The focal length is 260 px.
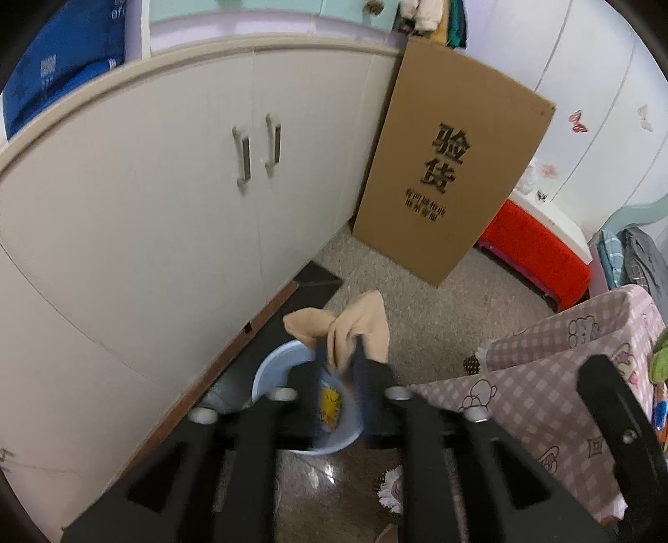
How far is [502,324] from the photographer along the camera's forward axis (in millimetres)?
969

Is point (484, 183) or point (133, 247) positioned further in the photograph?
point (484, 183)

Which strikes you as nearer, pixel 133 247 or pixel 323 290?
pixel 133 247

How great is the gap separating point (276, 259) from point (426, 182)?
52.2 centimetres

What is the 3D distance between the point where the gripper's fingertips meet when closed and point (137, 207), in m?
0.29

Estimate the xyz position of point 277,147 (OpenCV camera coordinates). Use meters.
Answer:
(-0.100, -0.222, 0.386)

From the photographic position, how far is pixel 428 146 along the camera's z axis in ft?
2.16

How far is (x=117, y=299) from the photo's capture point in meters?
0.27

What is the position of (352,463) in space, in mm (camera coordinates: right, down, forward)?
(46, 535, 605)

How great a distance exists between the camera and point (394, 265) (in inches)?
41.20

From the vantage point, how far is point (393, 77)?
1.919ft

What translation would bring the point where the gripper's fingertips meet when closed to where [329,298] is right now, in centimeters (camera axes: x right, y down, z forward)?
(-2.5, 3.2, 78.2)

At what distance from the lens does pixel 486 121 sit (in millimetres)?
504

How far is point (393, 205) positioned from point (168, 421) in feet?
3.37

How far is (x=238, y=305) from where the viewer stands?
2.066 ft

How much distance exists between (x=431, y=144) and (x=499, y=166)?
213 millimetres

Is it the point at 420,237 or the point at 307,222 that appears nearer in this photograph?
the point at 307,222

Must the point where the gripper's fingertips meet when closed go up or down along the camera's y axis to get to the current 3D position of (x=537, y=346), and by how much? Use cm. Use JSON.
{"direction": "down", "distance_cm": 7.5}

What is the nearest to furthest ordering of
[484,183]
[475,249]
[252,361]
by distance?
1. [484,183]
2. [252,361]
3. [475,249]

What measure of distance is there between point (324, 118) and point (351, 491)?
96.3cm

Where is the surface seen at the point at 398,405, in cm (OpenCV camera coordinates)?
(1.9, 3.8, 7.0)

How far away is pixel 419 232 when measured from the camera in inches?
35.24

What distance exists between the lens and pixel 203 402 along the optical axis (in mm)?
639

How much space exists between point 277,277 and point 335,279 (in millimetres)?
266

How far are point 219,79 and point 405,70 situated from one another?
0.56 meters

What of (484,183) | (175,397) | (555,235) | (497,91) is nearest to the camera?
(497,91)

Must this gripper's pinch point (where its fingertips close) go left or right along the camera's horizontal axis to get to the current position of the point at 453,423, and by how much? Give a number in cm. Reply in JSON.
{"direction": "right", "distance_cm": 3.7}
